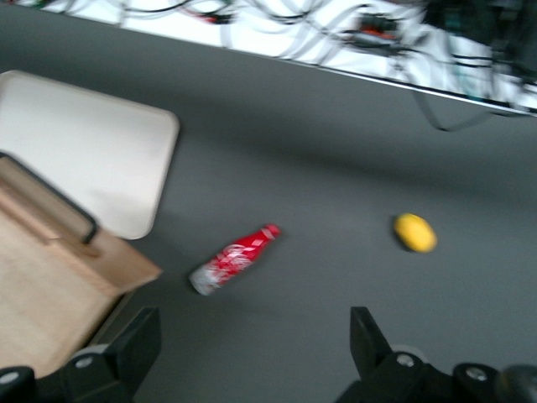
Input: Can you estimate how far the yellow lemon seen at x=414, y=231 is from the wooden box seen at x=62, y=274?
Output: ~0.577 m.
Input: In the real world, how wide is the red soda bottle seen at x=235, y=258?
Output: ~0.054 m.
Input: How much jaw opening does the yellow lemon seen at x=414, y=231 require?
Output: ~0.060 m.
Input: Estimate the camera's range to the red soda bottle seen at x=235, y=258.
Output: ~0.612 m.
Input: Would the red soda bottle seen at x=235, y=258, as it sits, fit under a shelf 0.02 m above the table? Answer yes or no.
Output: No.
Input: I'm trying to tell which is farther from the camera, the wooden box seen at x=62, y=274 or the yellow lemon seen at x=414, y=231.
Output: The yellow lemon.
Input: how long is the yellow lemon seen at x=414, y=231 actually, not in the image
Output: ~0.090 m.
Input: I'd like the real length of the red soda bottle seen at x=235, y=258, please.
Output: ~0.192 m.
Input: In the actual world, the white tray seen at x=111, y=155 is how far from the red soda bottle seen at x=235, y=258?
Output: ~0.330 m.
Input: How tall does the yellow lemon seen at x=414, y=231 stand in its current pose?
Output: ~0.040 m.
